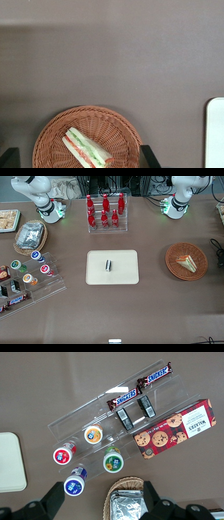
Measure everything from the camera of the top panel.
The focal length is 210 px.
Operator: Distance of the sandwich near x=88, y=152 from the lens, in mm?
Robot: The sandwich near x=88, y=152 sits about 495 millimetres away.
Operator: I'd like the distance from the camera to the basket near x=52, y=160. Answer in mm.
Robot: Maybe 573 millimetres.
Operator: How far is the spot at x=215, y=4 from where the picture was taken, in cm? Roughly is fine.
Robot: 59 centimetres.
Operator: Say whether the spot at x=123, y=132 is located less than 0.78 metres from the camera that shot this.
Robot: yes
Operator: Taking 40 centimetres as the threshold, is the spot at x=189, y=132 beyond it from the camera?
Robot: yes
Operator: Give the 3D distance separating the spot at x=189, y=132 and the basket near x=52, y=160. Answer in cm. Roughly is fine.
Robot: Somewhere around 40 centimetres.
